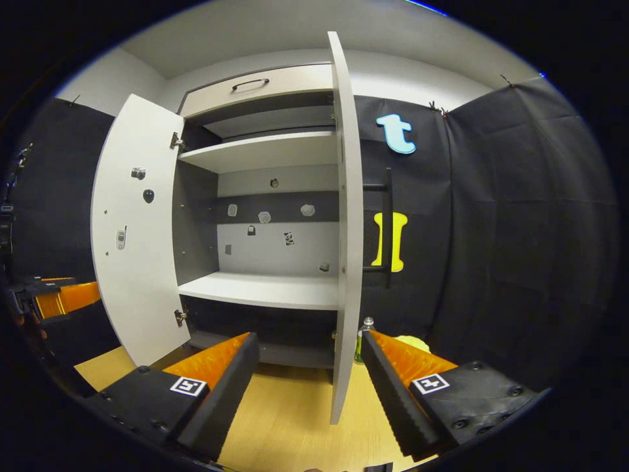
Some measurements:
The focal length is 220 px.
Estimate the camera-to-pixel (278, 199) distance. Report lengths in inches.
17.5

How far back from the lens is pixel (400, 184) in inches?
16.9

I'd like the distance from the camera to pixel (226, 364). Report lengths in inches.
3.4

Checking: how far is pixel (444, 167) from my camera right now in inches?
17.1

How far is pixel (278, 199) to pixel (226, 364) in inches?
15.6

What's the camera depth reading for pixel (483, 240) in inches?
13.4

